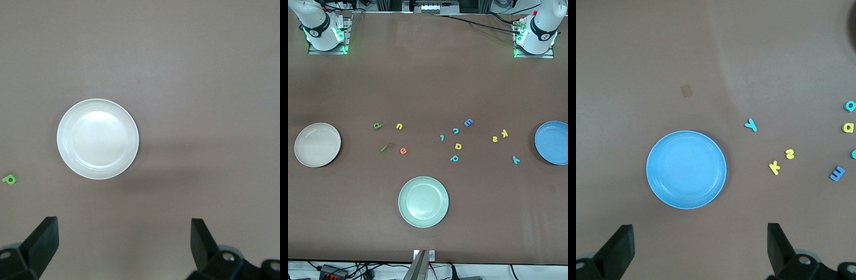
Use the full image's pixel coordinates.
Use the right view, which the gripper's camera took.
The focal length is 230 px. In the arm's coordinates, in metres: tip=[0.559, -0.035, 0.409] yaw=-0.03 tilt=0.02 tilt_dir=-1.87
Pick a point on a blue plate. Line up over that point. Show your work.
Blue plate: pixel (686, 169)
Spot straight below the gripper: (713, 150)
Offset right in the picture ≈ -0.069 m
Offset up in the picture ≈ -0.048 m
Picture right, in the arm's axes = (cos(yaw), sin(yaw)) = (cos(-0.03), sin(-0.03)) = (1.000, -0.030)
Picture up, in the arm's axes = (-sin(yaw), cos(yaw)) = (0.030, 1.000)
Move = offset right * picture right + offset up * picture up = -0.069 * (1.000, -0.030) + (-0.048) * (0.030, 1.000) = (-0.070, -0.046) m
New position = tip + move = (0.559, -0.035) + (-0.070, -0.046) = (0.489, -0.081) m
Distance to move = sqrt((-0.070)^2 + (-0.046)^2) = 0.084 m
Already lined up (within 0.02 m)? 0.084 >= 0.02, so no
